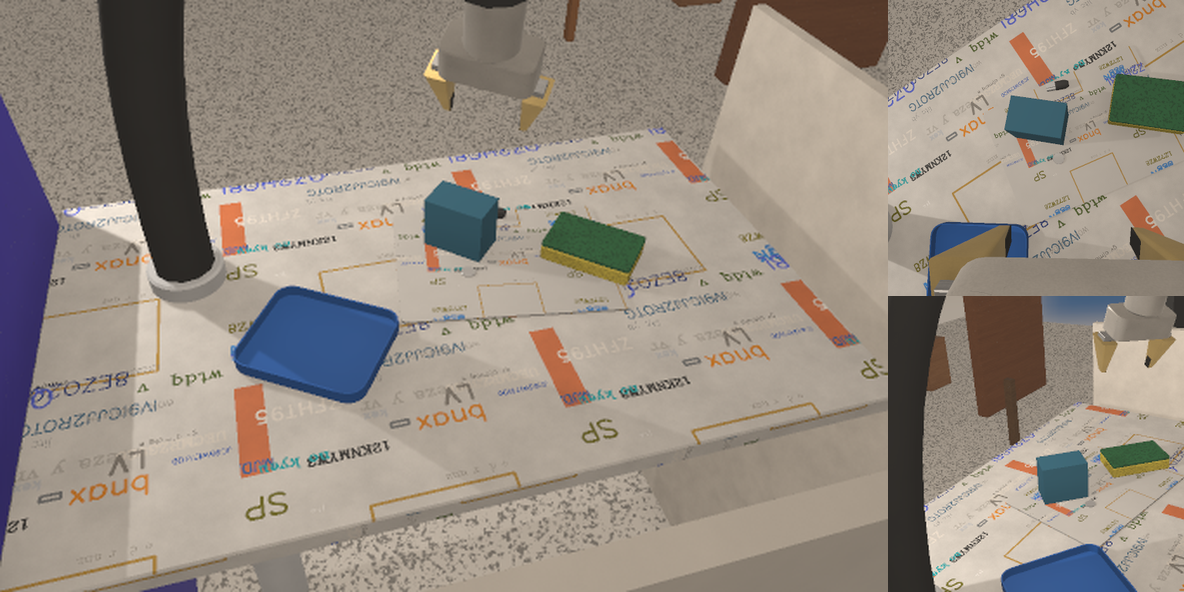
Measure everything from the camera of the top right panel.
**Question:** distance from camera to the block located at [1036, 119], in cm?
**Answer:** About 34.2 centimeters

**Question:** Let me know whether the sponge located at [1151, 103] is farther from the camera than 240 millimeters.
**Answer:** Yes

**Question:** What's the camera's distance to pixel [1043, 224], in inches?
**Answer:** About 15.5 inches

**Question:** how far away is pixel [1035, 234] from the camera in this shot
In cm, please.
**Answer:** About 39.5 centimeters

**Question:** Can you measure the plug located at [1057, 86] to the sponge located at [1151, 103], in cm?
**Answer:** About 14.5 centimeters

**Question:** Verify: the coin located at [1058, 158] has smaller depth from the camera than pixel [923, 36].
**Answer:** Yes

